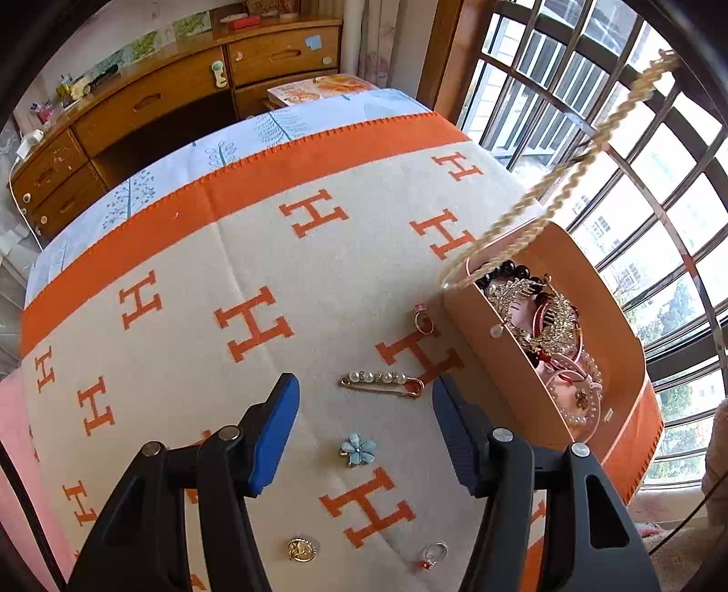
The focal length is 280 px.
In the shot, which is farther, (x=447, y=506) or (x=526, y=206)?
(x=526, y=206)

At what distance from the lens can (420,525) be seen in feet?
0.460

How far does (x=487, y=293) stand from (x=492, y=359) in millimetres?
56

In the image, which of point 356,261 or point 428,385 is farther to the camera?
point 356,261

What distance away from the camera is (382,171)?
0.838 feet

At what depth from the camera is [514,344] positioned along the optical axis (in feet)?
0.477

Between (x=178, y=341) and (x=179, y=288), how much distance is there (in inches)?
1.77

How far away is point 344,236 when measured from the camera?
22.0cm

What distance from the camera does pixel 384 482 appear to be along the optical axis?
0.152 meters

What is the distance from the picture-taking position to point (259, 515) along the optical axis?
5.33 inches

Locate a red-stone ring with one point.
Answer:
(433,557)

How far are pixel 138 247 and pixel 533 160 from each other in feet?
6.283

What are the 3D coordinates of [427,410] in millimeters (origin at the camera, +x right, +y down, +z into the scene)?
(42, 67, 172)

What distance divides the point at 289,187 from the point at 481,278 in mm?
186

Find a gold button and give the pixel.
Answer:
(301,550)

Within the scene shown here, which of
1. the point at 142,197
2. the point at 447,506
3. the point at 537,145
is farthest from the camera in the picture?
the point at 537,145

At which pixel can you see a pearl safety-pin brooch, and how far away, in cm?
[381, 384], 17.7 cm

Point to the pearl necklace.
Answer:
(596,392)

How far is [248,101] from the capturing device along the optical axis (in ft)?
2.013

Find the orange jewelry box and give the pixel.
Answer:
[605,292]

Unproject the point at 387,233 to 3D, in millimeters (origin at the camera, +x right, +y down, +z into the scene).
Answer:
(21, -62, 224)

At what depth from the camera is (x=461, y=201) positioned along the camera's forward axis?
249 millimetres

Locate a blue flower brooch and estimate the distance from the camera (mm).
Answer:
[357, 450], 152 mm
